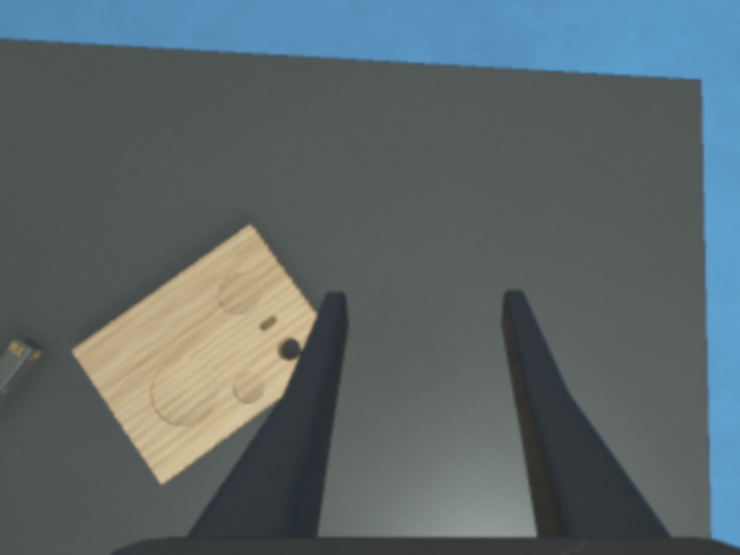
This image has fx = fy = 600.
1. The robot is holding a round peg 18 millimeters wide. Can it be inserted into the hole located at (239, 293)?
yes
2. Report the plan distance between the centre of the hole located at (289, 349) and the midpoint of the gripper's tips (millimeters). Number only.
81
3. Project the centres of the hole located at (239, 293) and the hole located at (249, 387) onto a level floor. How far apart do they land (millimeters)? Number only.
63
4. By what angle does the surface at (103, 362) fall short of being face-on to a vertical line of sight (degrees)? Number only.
0
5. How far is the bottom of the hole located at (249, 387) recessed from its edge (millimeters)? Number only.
5
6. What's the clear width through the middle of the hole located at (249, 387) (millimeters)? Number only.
21
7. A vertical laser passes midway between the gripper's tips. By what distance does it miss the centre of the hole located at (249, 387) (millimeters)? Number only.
112
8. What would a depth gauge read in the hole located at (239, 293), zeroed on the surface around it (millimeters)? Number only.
3
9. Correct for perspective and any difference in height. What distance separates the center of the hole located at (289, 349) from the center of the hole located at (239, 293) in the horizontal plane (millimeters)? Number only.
50
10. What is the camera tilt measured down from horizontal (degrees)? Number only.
83
